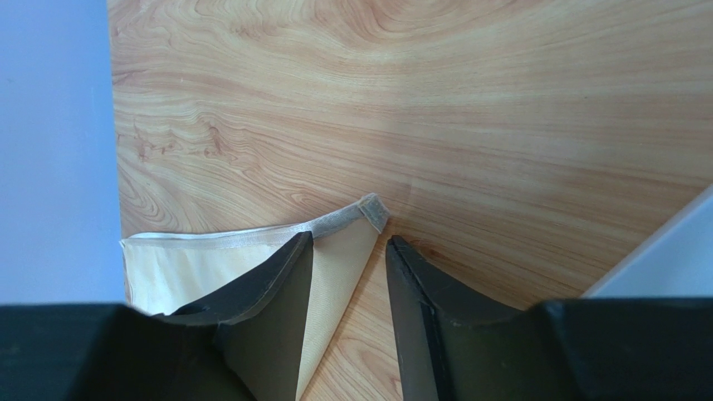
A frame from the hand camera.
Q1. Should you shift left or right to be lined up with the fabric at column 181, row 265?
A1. Left.

